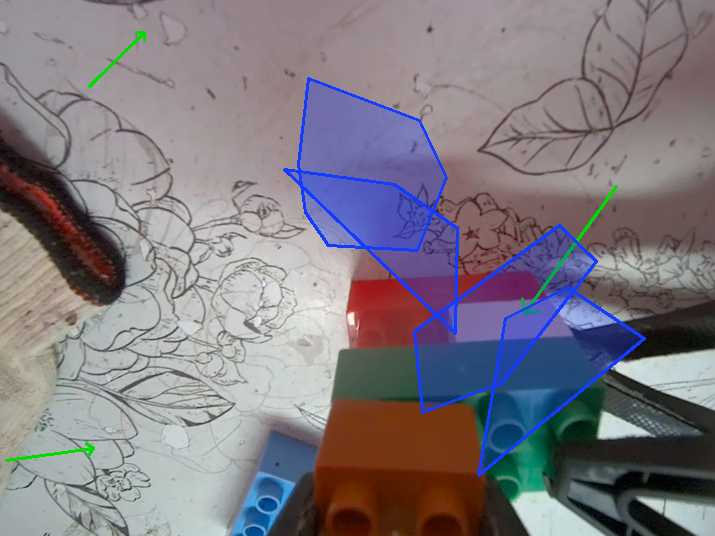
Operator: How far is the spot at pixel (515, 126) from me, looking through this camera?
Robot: 12.5 cm.
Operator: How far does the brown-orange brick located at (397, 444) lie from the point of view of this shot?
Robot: 8.5 cm.
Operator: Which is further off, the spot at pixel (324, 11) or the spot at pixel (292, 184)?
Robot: The spot at pixel (292, 184).
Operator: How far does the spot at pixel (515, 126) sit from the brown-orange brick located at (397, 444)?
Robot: 9.3 cm.
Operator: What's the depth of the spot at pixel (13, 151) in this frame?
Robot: 13.7 cm.
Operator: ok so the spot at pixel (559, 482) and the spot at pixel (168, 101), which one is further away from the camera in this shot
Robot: The spot at pixel (168, 101).
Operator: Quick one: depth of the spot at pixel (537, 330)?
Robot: 11.2 cm.
